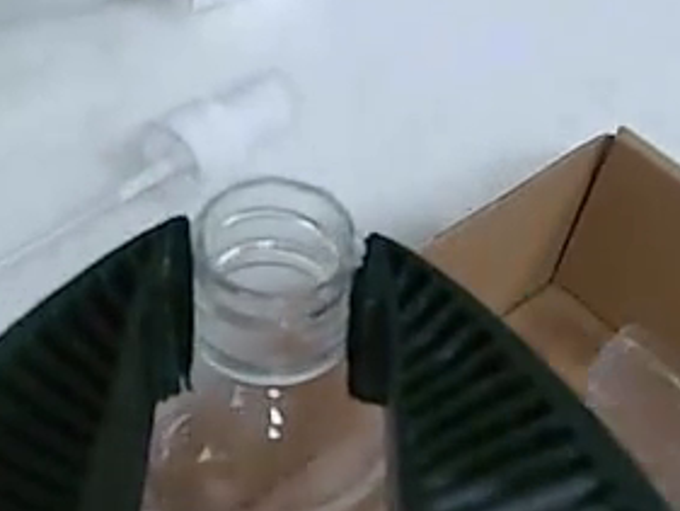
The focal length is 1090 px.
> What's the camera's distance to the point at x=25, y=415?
10.1 cm from the camera.
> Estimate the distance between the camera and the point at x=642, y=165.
Its depth is about 24.3 cm.
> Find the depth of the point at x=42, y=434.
Roughly 9.8 cm.
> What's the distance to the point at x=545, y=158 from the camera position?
31.5 cm from the camera.
